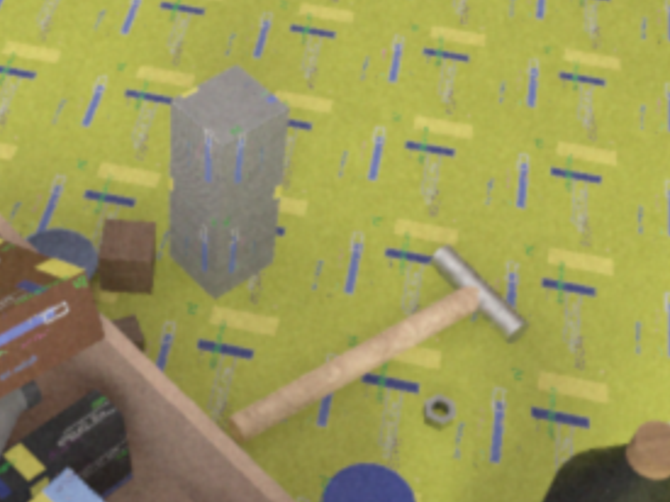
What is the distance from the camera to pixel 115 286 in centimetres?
112.4

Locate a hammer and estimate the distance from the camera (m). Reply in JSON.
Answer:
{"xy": [388, 344], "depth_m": 1.096}

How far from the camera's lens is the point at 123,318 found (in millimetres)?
1086

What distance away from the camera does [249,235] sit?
1107 millimetres

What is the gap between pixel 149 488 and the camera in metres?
0.998

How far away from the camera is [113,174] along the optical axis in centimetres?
122.7

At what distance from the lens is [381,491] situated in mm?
902

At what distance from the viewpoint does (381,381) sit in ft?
3.605
